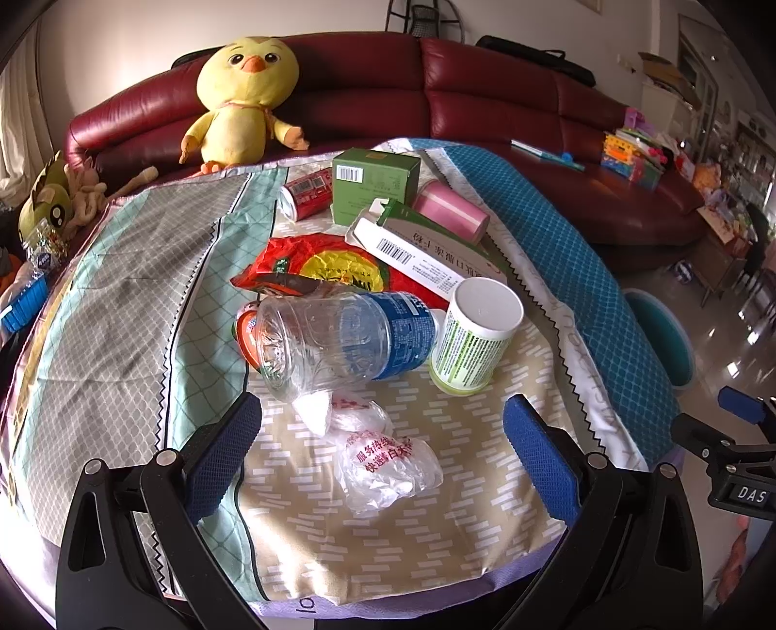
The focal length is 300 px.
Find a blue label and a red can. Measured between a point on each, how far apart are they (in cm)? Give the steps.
Blue label: at (411, 322), depth ≈ 20.4 cm
Red can: at (305, 195), depth ≈ 37.5 cm
Difference in the image plane ≈ 20.7 cm
Depth difference = 37.5 − 20.4 = 17.1 cm
Total distance = √(difference in the image plane² + depth difference²) = √(20.7² + 17.1²) = 26.8 cm
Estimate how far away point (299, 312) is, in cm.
18.1
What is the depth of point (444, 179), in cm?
48.5
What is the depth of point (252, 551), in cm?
13.4
